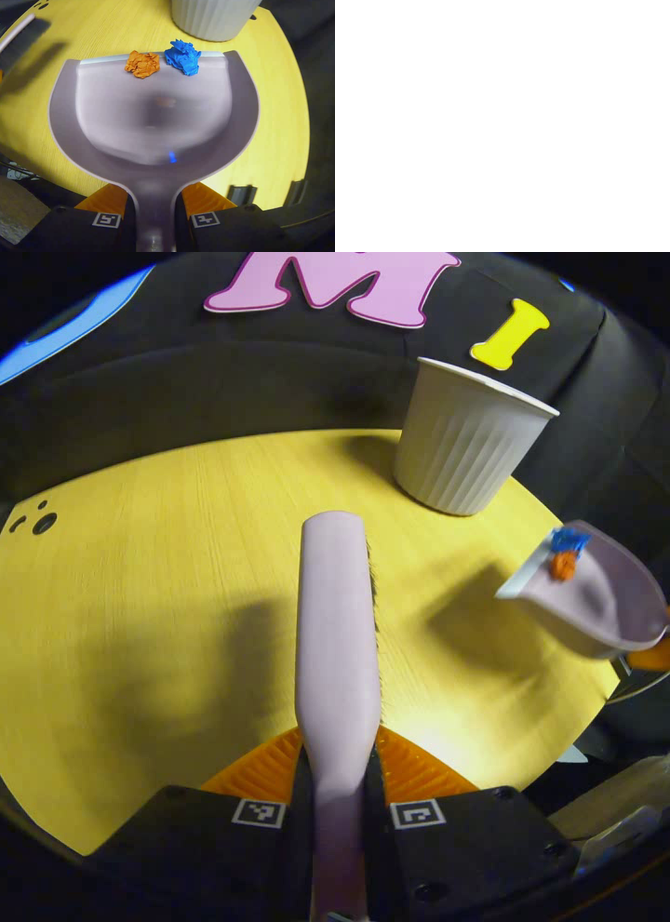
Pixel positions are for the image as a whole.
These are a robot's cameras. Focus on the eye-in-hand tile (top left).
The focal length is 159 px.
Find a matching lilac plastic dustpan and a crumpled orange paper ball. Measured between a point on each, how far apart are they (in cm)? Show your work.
Matching lilac plastic dustpan: at (153, 121), depth: about 17.1 cm
Crumpled orange paper ball: at (142, 64), depth: about 17.5 cm
Gap across the image: about 7.4 cm
Depth gap = 17.5 - 17.1 = 0.4 cm
Straight-line distance = sqrt(gap across the image^2 + depth gap^2) = sqrt(7.4^2 + 0.4^2) = 7.4 cm
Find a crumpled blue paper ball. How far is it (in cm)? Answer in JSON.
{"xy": [183, 56], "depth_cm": 16.6}
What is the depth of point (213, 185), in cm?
18.2
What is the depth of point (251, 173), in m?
0.182
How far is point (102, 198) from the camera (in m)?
0.091
